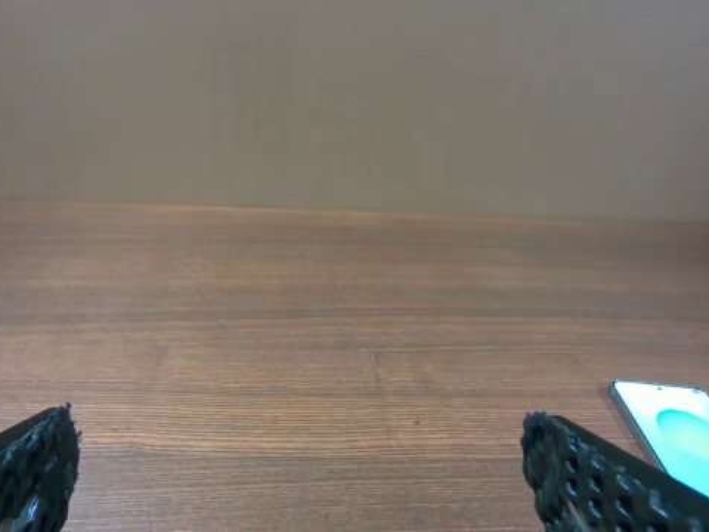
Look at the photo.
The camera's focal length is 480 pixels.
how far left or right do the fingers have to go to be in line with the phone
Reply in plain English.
The lateral move that lines the hand up with the phone is 0.253 m right.
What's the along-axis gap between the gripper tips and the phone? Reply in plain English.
The approach depth from the fingertips to the phone is about 0.162 m.
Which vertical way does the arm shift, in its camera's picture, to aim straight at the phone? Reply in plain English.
To point straight at the phone, the robot's hand shifts in its camera picture down.
